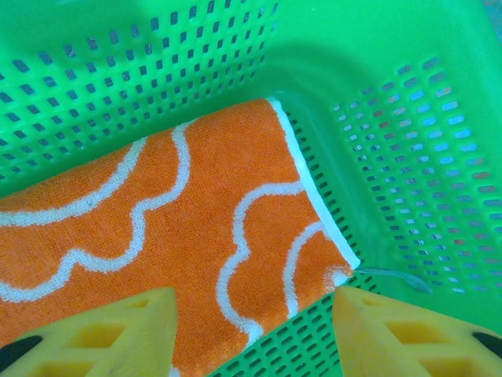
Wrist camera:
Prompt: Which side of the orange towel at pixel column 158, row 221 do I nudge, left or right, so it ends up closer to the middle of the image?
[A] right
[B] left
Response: B

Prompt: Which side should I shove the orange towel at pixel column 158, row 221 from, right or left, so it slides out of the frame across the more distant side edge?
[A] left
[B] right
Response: A

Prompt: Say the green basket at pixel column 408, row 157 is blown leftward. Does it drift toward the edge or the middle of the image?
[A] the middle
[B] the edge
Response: A

